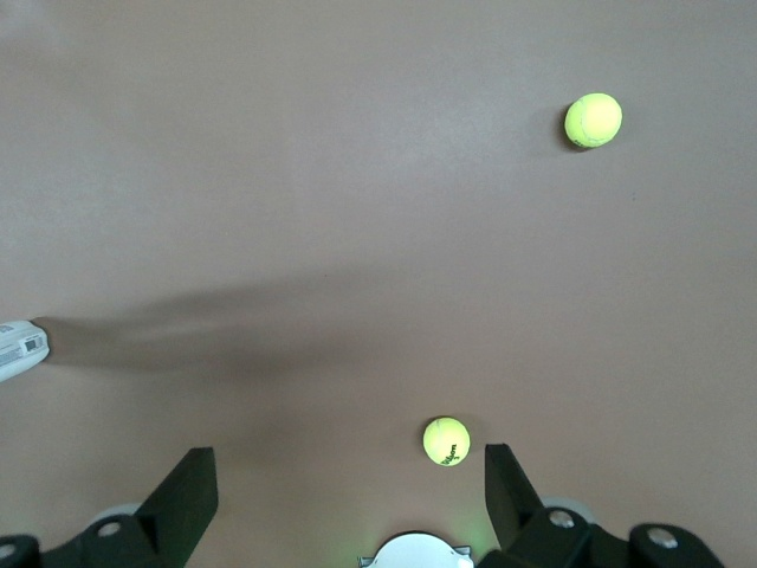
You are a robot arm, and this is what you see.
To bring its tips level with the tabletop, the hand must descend 50 cm.
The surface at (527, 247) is 0 cm above the tabletop.
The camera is 65 cm above the tabletop.
